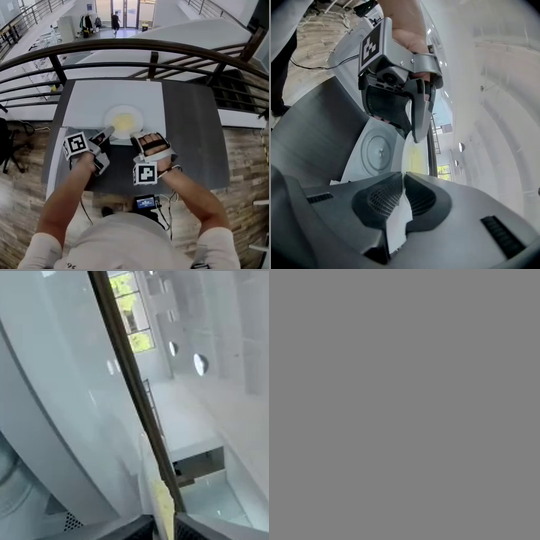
Find out if the spot at (50, 414) is farther than 0.5 ft from the camera
Return JSON. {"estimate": false}
Estimate the camera's range to the spot at (25, 405). Give it in feet. Return JSON. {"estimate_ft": 0.3}
Range to the spot at (198, 323)? Give it in feet. Return JSON. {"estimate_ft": 16.9}
What is the depth value of the spot at (212, 424)? Give it in feet. Return JSON. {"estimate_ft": 14.3}
Would you say the spot at (227, 271) lies more than 20 ft from where the camera is? Return JSON. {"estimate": false}
What's the distance from my viewpoint to the spot at (192, 507)? Give it in feet. Return JSON. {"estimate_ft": 13.4}
What's the straight distance from the spot at (238, 359) over to the spot at (192, 507)? Give it in feet. Return JSON. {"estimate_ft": 13.0}
